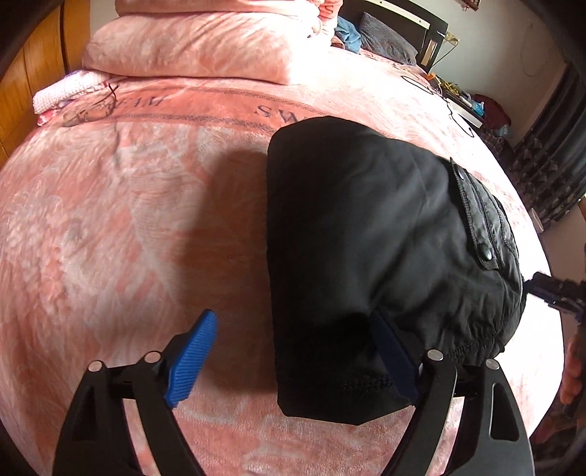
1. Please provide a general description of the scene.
A folded black garment lies on a bed covered with a patterned pink sheet, with pillows at the far end. Two dark gripper fingers with blue pads extend into view from the bottom of the image. A patterned dark curtain and part of a person's hand are visible at the right.
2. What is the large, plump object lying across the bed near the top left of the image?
A pink pillow.
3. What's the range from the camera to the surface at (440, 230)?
The camera is 14.5 cm from the surface at (440, 230).
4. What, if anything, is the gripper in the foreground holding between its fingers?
Nothing; its fingers are open.
